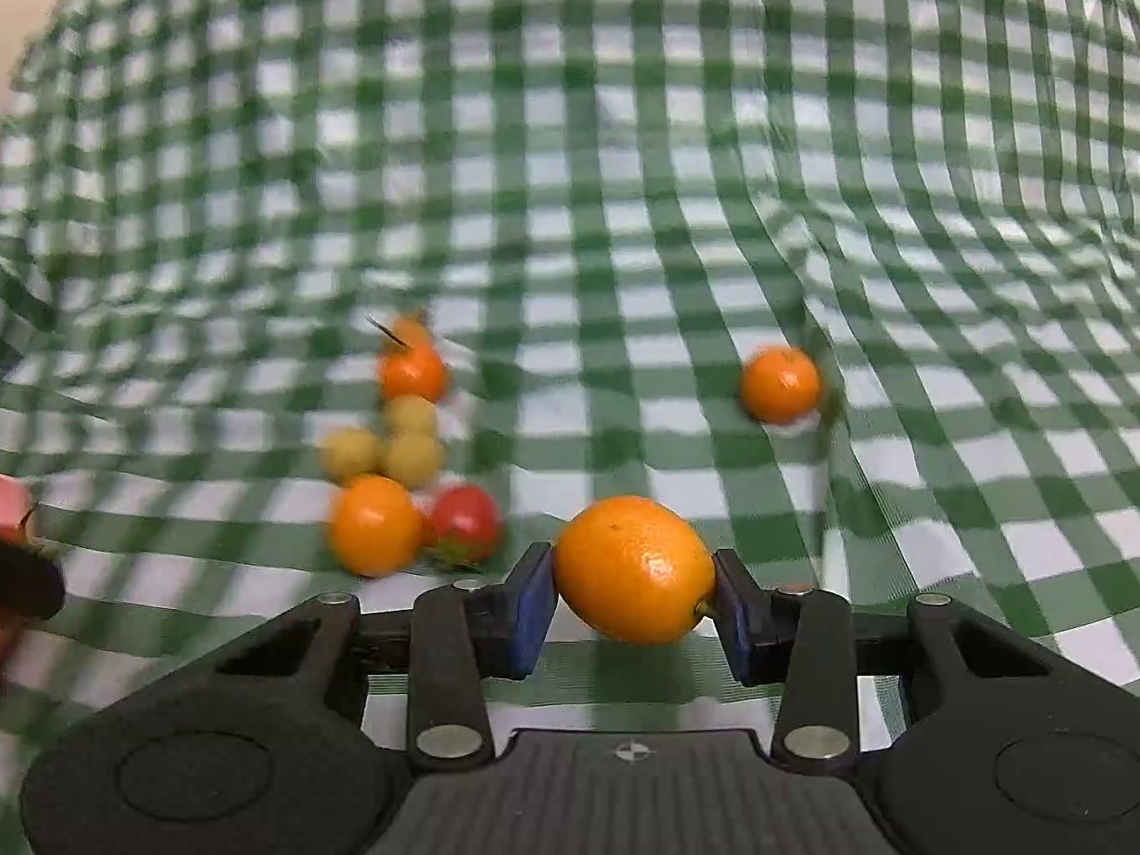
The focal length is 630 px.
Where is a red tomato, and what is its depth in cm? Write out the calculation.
Location: (463, 520)
Edge pixels: (465, 485), (465, 565)
Apparent size = 565 - 485 = 80 px
Real size ≈ 3.2 cm
Distance = focal length * real size / apparent size = 630 * 3.2 / 80 = 25.2 cm
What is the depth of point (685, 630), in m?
0.127
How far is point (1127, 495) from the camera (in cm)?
27.1
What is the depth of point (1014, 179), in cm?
56.0
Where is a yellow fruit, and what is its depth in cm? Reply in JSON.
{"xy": [342, 460], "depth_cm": 27.2}
